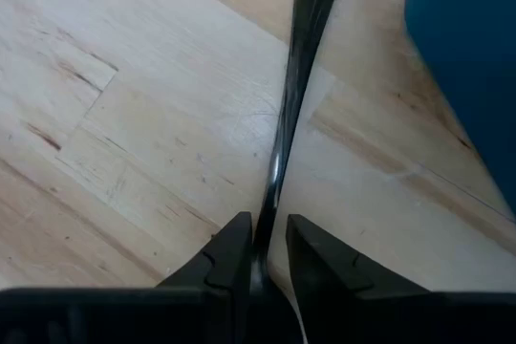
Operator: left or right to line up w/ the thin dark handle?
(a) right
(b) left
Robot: (a) right
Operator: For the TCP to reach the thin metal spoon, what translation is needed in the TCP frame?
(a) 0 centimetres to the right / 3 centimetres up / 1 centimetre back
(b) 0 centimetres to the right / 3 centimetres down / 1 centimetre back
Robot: (b) 0 centimetres to the right / 3 centimetres down / 1 centimetre back
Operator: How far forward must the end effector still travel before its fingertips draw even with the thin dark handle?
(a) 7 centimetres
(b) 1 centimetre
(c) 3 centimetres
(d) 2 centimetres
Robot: (c) 3 centimetres
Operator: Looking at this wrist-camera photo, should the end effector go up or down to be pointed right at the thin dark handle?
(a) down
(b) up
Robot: (b) up
